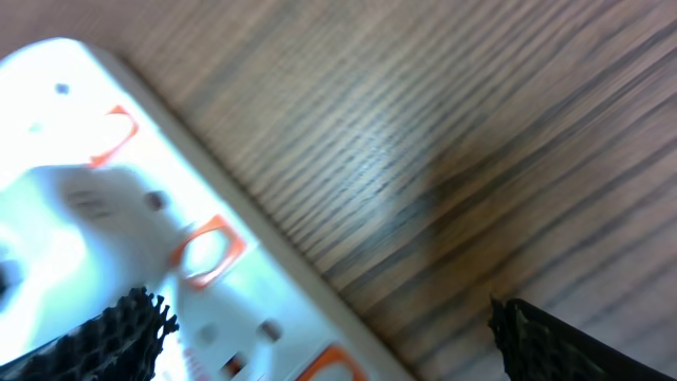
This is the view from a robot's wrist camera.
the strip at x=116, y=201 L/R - left
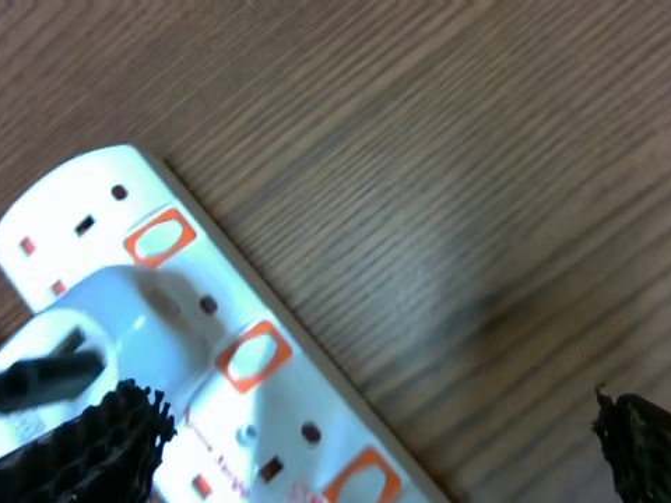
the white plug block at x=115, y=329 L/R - left
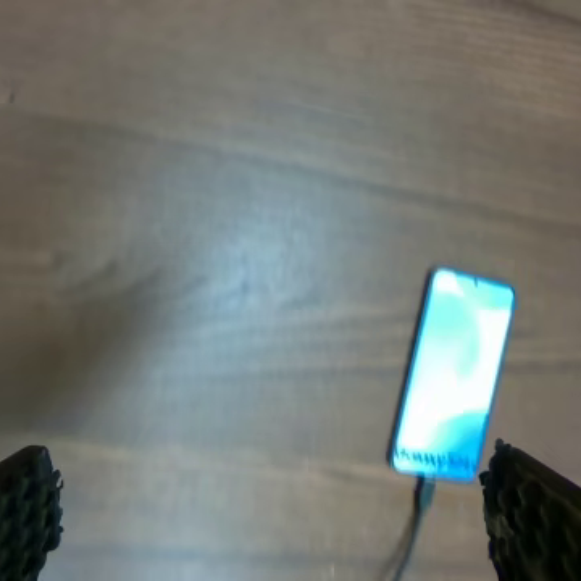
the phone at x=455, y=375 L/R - right
